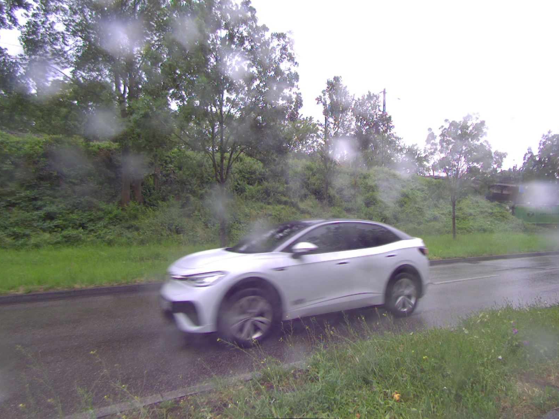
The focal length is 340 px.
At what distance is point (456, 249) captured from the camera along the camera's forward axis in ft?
49.3

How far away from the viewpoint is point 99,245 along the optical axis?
13.5m

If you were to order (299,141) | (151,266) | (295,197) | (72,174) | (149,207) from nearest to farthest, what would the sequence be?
(151,266) < (149,207) < (72,174) < (295,197) < (299,141)

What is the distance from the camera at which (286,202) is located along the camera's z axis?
72.4 feet

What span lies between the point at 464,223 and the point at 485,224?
7.04ft

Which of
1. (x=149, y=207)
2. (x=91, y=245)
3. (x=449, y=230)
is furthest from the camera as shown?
(x=449, y=230)

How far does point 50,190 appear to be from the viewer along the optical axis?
16583 millimetres

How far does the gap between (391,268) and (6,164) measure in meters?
19.0

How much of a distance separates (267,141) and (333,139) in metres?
12.9

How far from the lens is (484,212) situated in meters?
31.1

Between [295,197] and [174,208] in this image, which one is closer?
[174,208]

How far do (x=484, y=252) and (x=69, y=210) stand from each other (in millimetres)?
18920

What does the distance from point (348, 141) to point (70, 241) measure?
1863cm

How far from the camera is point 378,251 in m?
5.41

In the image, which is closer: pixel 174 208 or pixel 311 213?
pixel 174 208

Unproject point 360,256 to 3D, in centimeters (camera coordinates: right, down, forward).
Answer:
(124, 70, 520)

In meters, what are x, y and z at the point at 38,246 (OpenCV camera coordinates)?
(-8.46, 1.26, 12.54)

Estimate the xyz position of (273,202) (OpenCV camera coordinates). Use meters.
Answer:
(-0.34, -0.40, 20.85)

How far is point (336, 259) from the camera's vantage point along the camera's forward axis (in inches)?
196

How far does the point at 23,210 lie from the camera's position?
14.9m

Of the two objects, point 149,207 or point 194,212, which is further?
point 194,212

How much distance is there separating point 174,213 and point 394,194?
1856 cm

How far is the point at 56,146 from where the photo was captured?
63.7ft
